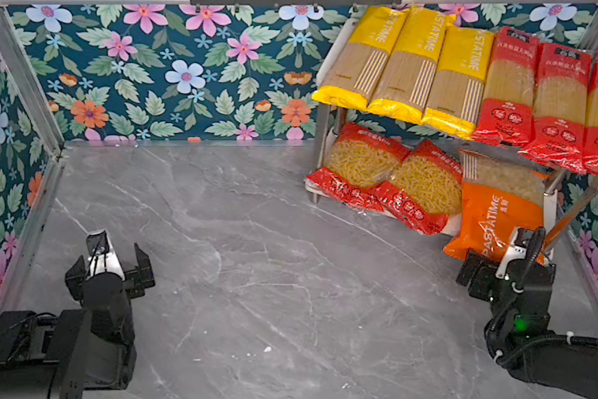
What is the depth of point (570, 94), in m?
0.78
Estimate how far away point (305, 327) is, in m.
0.94
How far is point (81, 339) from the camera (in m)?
0.54
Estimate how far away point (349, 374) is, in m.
0.89
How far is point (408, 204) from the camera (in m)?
0.98
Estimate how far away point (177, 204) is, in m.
1.12
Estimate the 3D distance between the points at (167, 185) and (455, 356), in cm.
69.6
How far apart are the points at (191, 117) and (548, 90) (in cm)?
75.8
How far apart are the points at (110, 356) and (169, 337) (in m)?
0.26
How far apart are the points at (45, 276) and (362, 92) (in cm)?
72.1
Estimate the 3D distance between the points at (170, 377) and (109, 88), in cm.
65.0
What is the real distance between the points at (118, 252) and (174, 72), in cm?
41.0
